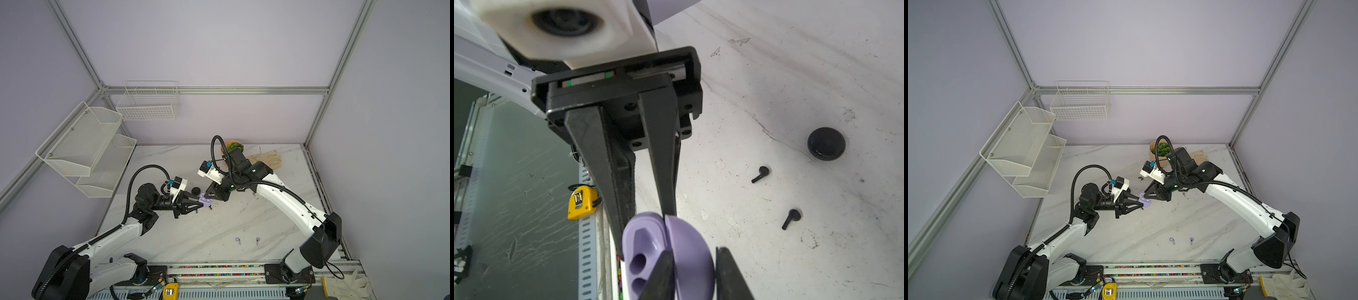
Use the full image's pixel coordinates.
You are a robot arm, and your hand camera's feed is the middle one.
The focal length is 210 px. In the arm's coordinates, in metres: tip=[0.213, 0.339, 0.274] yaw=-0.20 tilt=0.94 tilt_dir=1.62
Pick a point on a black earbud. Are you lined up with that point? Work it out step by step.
Black earbud: at (791, 217)
Spot straight below the gripper: (690, 259)
Offset right in the picture: about 0.072 m
Offset up in the picture: about 0.036 m
Picture right, in the arm's axes = (cos(yaw), sin(yaw)) = (cos(-0.20), sin(-0.20)) = (0.980, -0.199)
Picture up, in the arm's axes = (-sin(yaw), cos(yaw)) = (0.199, 0.980)
Move = offset right * picture right + offset up * picture up = 0.072 * (0.980, -0.199) + 0.036 * (0.199, 0.980) = (0.078, 0.021) m
New position = tip + move = (0.213, 0.339) + (0.078, 0.021) = (0.291, 0.360) m
Length of the move = sqrt(0.078^2 + 0.021^2) = 0.081 m
Lined up (within 0.02 m)? 0.081 >= 0.02, so no
